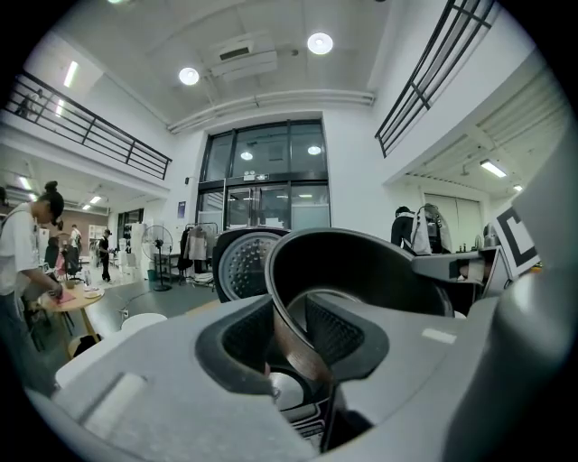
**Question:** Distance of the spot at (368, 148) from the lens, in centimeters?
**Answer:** The camera is separated from the spot at (368, 148) by 261.3 centimeters.

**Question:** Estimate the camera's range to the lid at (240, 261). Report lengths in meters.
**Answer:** Relative to the camera, the lid at (240, 261) sits at a depth of 0.343 meters.

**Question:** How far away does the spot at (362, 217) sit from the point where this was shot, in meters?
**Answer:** The range from the camera to the spot at (362, 217) is 2.579 meters.

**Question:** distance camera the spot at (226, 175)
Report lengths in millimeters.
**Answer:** The camera is separated from the spot at (226, 175) by 3305 millimeters.

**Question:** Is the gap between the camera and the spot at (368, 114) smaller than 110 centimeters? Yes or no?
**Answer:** No.

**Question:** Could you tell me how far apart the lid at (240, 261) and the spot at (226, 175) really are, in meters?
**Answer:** distance from the lid at (240, 261) to the spot at (226, 175) is roughly 3.648 meters

